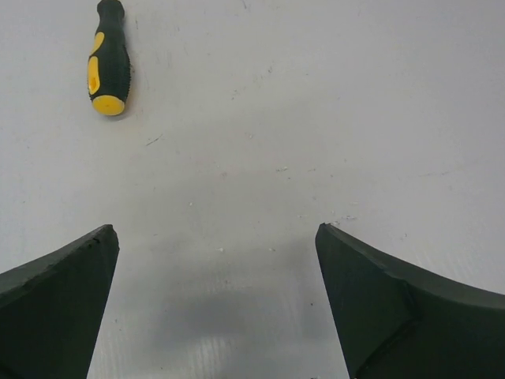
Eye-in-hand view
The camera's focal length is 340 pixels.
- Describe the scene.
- A dark green and yellow handle, like a screwdriver's, lies near the top left of a scuffed, light grey surface. Two dark gripper fingers reach in from the lower left and lower right corners. The rest of the surface is bare apart from small marks and specks.
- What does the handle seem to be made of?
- Plastic or rubber
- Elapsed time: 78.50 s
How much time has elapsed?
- 78.50 seconds have elapsed.
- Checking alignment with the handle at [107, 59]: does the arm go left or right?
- left
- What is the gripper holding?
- Nothing
